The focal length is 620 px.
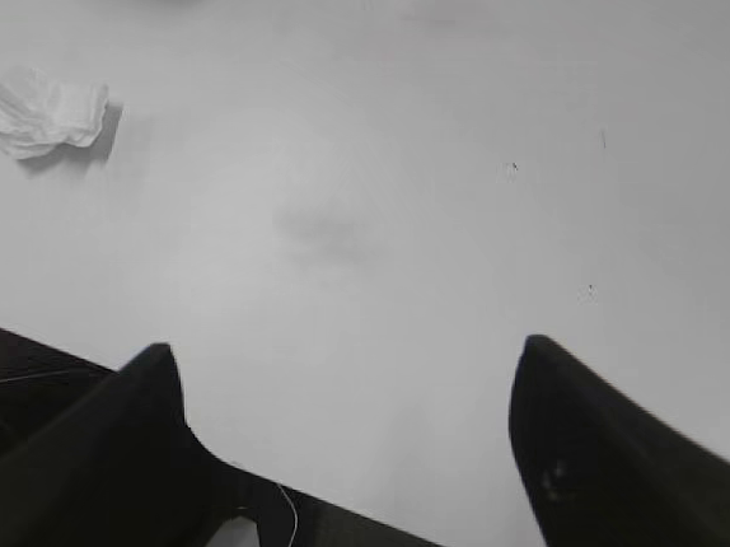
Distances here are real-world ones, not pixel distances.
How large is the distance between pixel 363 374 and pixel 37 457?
259 mm

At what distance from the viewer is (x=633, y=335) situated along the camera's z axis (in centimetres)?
34.0

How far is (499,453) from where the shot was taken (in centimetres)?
32.9

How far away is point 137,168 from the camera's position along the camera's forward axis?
35.2 centimetres

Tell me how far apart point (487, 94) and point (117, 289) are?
0.773 feet

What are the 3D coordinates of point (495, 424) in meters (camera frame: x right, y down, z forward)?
(0.068, 0.079, 0.331)

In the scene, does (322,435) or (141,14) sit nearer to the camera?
(322,435)

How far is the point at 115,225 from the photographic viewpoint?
34.6 centimetres

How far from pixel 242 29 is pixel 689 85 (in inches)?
10.31

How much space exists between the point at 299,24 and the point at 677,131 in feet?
0.742

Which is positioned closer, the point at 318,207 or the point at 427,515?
the point at 427,515

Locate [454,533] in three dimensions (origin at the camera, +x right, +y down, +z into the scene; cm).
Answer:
(4.5, 13.2, 32.2)

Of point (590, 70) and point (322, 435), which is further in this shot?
point (590, 70)

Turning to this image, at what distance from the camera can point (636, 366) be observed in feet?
1.108

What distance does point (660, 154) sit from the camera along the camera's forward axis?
0.357 metres

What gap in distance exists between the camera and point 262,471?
0.326 metres

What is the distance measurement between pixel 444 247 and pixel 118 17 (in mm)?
234

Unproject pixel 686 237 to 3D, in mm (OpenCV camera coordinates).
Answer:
(177, -20, 349)

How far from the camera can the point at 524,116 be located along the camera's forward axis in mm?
359

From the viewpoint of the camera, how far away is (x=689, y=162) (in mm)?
356

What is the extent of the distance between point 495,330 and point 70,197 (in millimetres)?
247
